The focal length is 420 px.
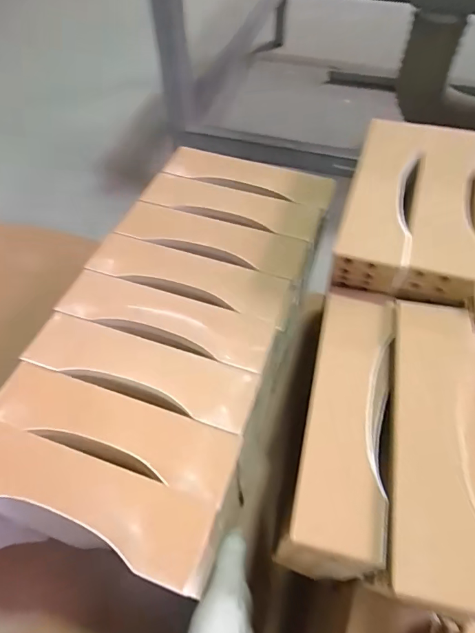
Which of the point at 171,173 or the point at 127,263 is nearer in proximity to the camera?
the point at 127,263

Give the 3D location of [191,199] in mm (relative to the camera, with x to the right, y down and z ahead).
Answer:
(-52, -130, 470)

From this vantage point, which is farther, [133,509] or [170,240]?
[170,240]

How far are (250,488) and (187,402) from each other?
23.8cm

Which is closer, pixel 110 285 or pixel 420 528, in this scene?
pixel 420 528

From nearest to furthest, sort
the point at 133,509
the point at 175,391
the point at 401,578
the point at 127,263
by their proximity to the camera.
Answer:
the point at 401,578 → the point at 133,509 → the point at 175,391 → the point at 127,263

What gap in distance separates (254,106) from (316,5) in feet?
1.16

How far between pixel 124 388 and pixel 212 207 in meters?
0.23

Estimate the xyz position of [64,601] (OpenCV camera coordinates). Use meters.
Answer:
(-0.190, 0.312, 0.462)

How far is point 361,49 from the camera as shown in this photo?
133.5 cm

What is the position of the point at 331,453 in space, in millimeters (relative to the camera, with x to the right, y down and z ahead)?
(63, 91, 281)

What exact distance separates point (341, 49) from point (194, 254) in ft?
4.26

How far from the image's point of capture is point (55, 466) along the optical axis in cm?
29.5

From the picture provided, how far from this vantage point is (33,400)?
0.34 m

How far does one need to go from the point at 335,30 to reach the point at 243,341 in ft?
4.63

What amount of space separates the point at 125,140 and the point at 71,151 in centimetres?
24.6

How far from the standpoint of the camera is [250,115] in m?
1.44

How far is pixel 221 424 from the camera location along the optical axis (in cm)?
32.4

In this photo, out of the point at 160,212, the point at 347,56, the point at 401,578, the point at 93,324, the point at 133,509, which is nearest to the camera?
the point at 401,578

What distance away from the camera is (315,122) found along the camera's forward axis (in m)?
1.29

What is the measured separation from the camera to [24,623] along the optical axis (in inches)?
17.80

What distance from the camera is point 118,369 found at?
35.1cm

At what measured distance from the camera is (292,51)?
1428 millimetres
